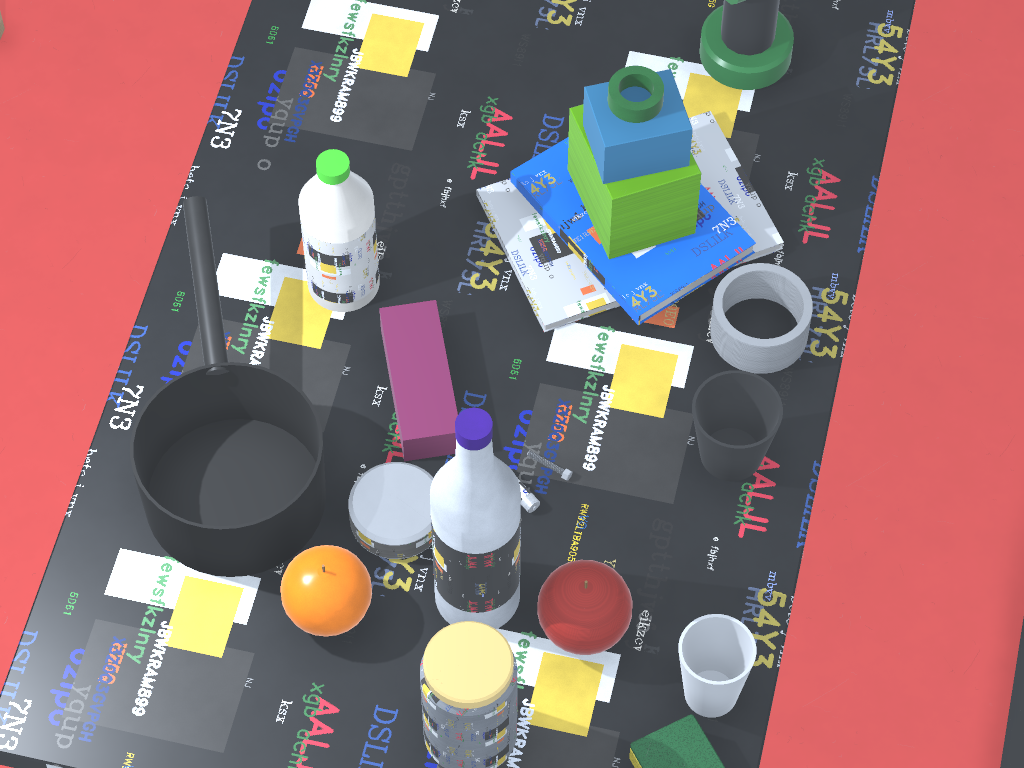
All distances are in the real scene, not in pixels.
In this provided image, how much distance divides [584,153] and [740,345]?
0.760 feet

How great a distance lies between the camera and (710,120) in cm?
273.0

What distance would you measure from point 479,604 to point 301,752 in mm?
199

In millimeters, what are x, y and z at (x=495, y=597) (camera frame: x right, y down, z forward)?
(-14, 185, 2401)

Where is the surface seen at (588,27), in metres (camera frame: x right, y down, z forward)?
(0.077, -0.361, 2.805)

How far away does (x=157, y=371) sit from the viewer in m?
2.593

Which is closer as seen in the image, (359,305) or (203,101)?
(359,305)

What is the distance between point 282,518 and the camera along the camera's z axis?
2.419 meters

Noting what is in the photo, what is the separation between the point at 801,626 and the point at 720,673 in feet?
3.550

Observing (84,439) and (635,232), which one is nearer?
(635,232)

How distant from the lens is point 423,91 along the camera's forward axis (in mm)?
2763

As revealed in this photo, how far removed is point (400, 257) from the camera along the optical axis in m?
2.660

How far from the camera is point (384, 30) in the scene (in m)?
2.803

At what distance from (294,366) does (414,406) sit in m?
0.138

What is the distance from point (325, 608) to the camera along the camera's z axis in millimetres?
2395

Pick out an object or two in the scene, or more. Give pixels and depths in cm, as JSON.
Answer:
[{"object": "jar", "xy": [469, 696], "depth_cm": 225.9}]

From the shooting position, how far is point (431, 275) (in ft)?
8.691
